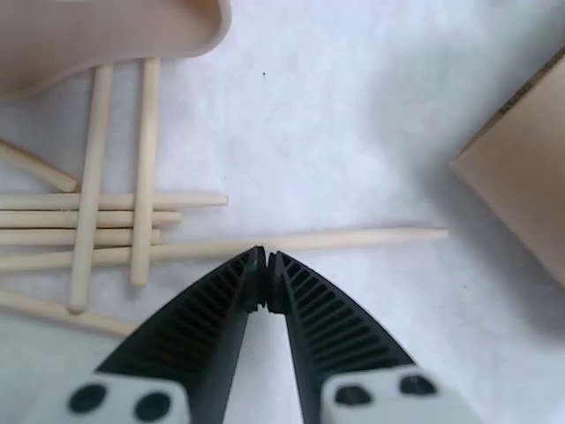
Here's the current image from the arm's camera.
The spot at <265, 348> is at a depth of 0.129 meters.
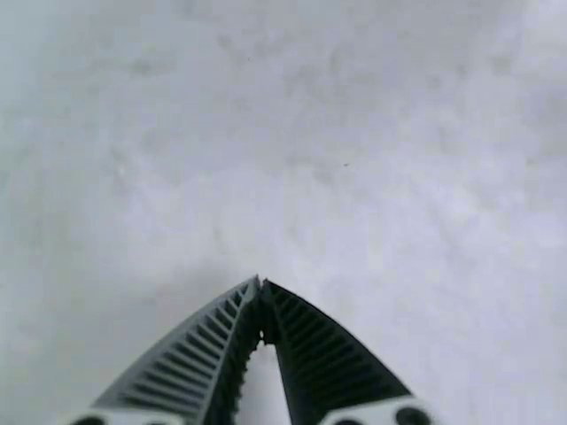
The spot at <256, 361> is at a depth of 0.127 meters.
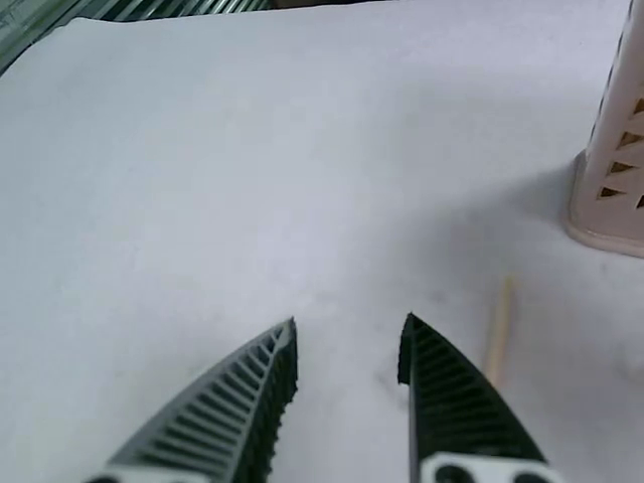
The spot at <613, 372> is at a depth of 0.183 meters.
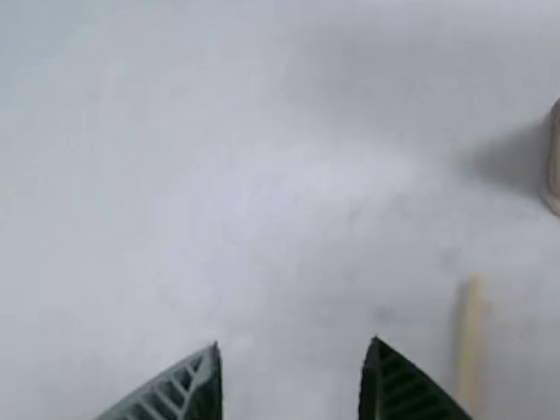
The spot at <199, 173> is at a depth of 0.290 meters.
